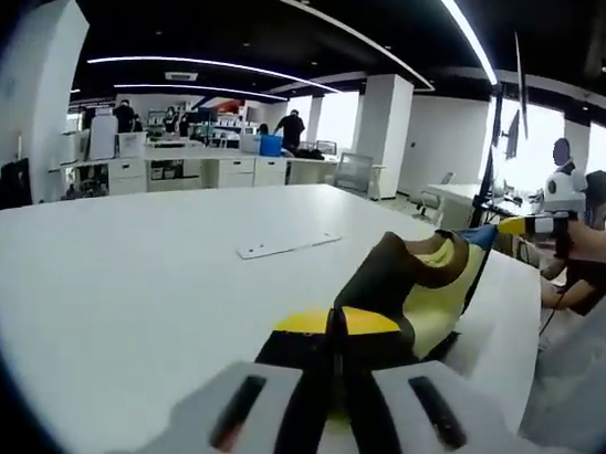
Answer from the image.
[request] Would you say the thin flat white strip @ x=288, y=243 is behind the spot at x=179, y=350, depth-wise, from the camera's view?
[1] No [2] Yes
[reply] [2] Yes
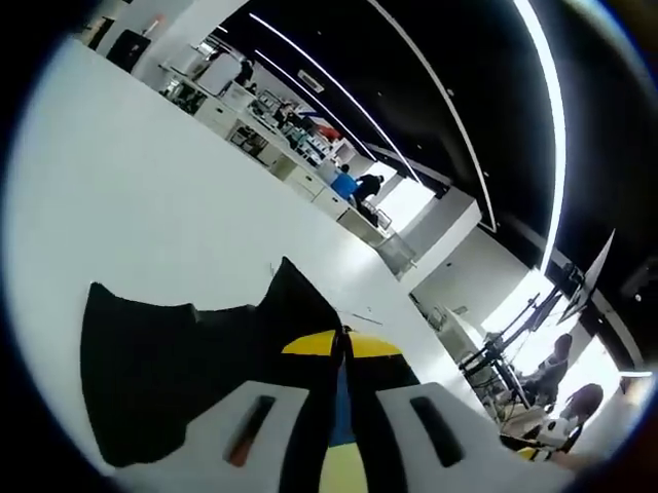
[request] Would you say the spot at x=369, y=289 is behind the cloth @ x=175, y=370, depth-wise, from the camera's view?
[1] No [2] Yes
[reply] [2] Yes
